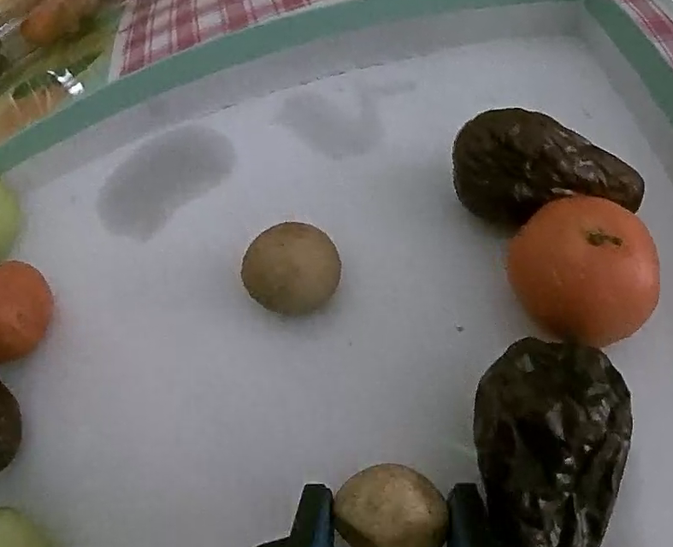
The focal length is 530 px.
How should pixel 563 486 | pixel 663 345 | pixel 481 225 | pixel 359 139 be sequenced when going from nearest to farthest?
pixel 563 486
pixel 663 345
pixel 481 225
pixel 359 139

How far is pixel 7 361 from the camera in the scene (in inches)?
6.14

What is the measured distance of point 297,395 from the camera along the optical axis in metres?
0.14

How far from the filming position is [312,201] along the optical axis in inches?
6.74

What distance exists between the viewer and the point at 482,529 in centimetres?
9.3

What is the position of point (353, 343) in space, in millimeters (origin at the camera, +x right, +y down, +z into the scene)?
(5, 19, 145)

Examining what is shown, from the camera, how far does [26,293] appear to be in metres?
0.16

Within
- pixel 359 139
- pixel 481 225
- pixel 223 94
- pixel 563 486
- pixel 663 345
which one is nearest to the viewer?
pixel 563 486

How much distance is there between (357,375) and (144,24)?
0.24 m

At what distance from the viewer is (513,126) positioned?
0.436ft

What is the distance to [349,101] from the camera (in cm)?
19.1

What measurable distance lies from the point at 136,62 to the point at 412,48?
13.4cm

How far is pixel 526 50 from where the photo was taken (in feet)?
0.62

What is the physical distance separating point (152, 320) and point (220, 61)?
0.10 meters

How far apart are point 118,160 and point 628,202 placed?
18.8cm

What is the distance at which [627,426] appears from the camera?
0.326 ft

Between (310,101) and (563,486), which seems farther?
(310,101)

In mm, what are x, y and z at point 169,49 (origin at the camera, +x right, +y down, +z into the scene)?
(-82, -112, 232)

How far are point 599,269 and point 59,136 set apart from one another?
0.21 m

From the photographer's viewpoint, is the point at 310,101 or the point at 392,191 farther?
the point at 310,101

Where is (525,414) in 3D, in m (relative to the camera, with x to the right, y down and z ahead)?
(0.038, 0.028, 0.098)

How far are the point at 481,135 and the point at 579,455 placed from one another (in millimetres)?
86

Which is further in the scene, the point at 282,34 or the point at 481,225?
the point at 282,34
